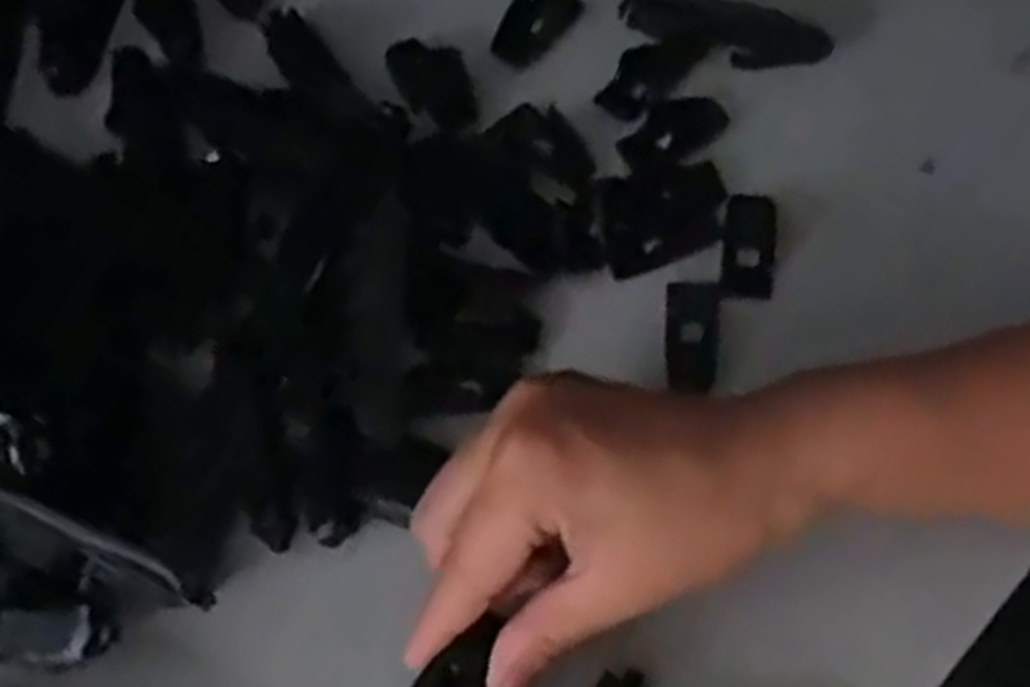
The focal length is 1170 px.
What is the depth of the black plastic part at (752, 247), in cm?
41.3
